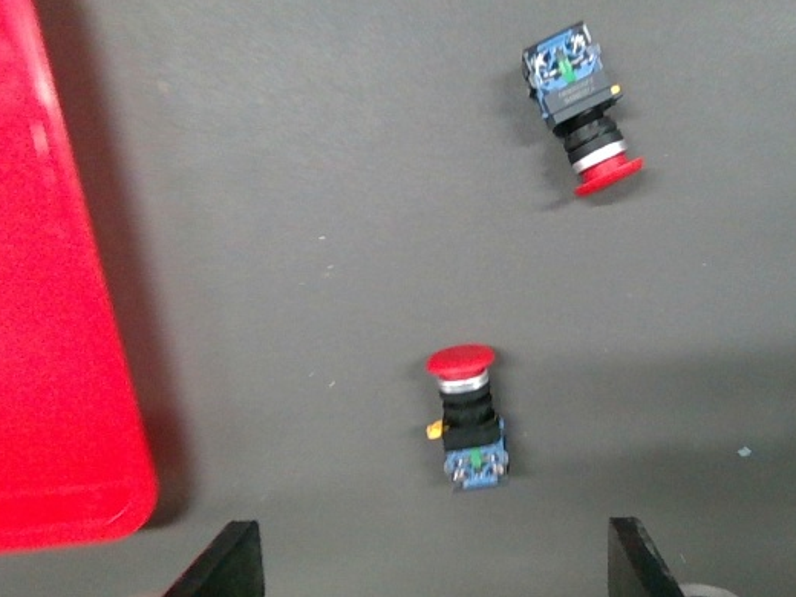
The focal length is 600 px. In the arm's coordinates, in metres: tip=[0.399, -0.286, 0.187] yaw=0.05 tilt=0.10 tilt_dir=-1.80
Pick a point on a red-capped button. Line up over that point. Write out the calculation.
Red-capped button: at (458, 362)
Spot straight below the gripper: (463, 394)
Error right in the image ≈ -0.002 m
Error up in the image ≈ 0.017 m
Image right, in the arm's axes = (cos(yaw), sin(yaw)) = (cos(0.05), sin(0.05)) = (0.999, 0.050)
Image up, in the arm's axes = (-sin(yaw), cos(yaw)) = (-0.050, 0.999)
Move = error right · image right + error up · image up = -0.002 · (0.999, 0.050) + 0.017 · (-0.050, 0.999) = (-0.003, 0.017) m
Goal = tip + move = (0.399, -0.286) + (-0.003, 0.017) = (0.396, -0.269) m
Distance to move = √((-0.003)² + 0.017²) = 0.017 m
Lined up already (within 0.02 m)? 0.017 < 0.02, so yes
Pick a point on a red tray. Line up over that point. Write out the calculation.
Red tray: at (66, 472)
Spot straight below the gripper: (463, 394)
Error right in the image ≈ -0.251 m
Error up in the image ≈ -0.056 m
Image right, in the arm's axes = (cos(yaw), sin(yaw)) = (cos(0.05), sin(0.05)) = (0.999, 0.050)
Image up, in the arm's axes = (-sin(yaw), cos(yaw)) = (-0.050, 0.999)
Move = error right · image right + error up · image up = -0.251 · (0.999, 0.050) + (-0.056) · (-0.050, 0.999) = (-0.248, -0.068) m
Goal = tip + move = (0.399, -0.286) + (-0.248, -0.068) = (0.151, -0.354) m
Distance to move = √((-0.248)² + (-0.068)²) = 0.257 m
Lined up already (within 0.02 m)? 0.257 ≥ 0.02, so no
